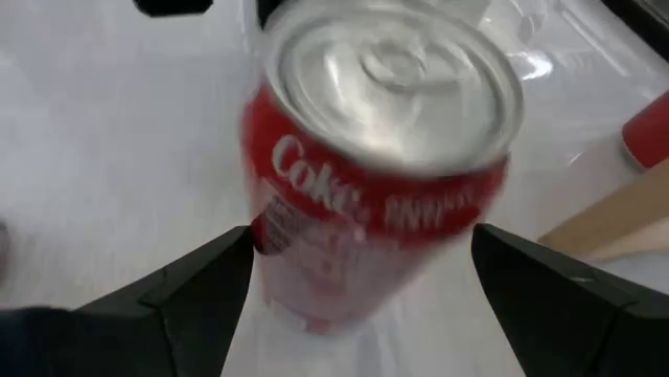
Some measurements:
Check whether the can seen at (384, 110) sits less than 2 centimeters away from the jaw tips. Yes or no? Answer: no
